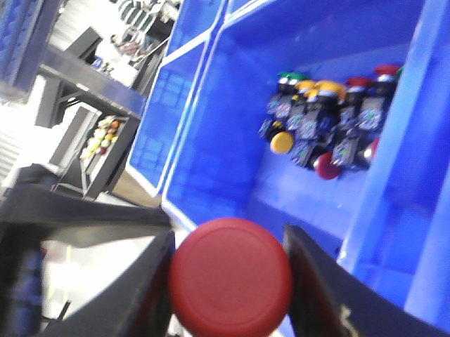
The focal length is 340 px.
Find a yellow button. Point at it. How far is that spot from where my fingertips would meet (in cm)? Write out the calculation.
Where the fingertips would meet: pixel (229, 254), depth ~ 11.7 cm
Yellow button: pixel (282, 143), depth ~ 54.9 cm
Ahead = object depth - fingertip depth = 54.9 - 11.7 = 43.2 cm
Right of the fingertips ~ 8.6 cm
Down from the fingertips ~ -6.0 cm
Total distance = sqrt(ahead**2 + right**2 + down**2) = sqrt(43.2**2 + 8.6**2 + (-6.0)**2) = 44.5 cm
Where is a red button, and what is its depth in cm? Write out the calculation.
Position in the image: (230, 279)
Opposite edges: (169, 277), (291, 277)
Apparent size = 291 - 169 = 122 px
True size ~ 3.2 cm
Depth = focal length * true size / apparent size = 340 * 3.2 / 122 = 8.9 cm
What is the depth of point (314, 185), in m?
0.48
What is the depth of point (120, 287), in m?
0.08
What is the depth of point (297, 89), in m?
0.54
